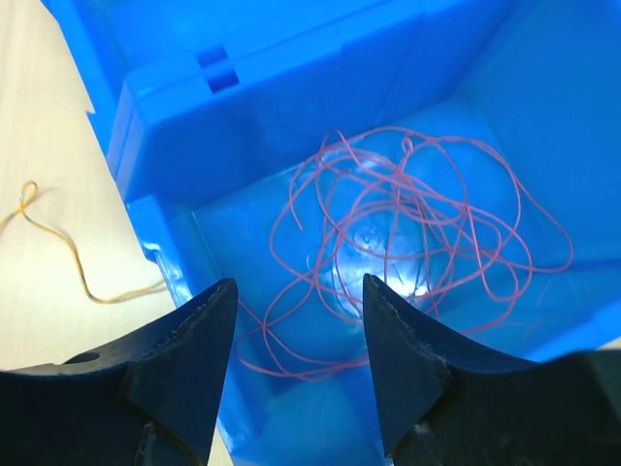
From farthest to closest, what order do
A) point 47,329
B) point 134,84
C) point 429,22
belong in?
1. point 47,329
2. point 429,22
3. point 134,84

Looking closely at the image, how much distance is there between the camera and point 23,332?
22.6 centimetres

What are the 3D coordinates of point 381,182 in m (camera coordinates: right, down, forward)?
(0.045, -0.034, 0.247)

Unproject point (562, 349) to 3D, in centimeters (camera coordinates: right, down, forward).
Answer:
(10.2, 4.6, 15.5)

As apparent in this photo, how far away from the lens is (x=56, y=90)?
0.806ft

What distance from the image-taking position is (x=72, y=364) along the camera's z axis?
0.229 feet

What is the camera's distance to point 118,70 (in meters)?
0.217

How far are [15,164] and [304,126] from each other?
187mm

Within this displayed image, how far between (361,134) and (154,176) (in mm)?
133

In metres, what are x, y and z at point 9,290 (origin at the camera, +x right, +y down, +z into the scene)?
(-0.183, 0.033, 0.228)

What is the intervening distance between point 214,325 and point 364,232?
146 mm

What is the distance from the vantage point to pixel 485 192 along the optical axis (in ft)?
0.819

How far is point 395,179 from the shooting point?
24.8 centimetres

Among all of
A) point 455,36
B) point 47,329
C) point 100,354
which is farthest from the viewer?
point 47,329

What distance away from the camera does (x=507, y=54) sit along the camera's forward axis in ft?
0.703

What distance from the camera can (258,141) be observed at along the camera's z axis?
0.190 meters

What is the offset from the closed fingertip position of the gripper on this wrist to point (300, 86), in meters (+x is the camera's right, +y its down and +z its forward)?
(0.000, -0.081, 0.011)

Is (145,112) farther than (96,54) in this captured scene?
No

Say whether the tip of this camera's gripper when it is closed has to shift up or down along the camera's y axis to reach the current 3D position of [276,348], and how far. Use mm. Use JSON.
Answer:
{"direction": "down", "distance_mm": 48}

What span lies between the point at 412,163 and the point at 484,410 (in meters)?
0.216

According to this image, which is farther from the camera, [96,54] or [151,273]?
[151,273]

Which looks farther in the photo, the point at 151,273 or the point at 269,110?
the point at 151,273

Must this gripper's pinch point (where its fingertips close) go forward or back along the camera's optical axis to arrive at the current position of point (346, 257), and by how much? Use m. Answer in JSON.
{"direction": "forward", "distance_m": 0.091}

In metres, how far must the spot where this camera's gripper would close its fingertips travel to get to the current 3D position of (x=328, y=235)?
0.095

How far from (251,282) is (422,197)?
4.77 inches

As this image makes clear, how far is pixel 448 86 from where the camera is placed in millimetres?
245

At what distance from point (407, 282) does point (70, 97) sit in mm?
247
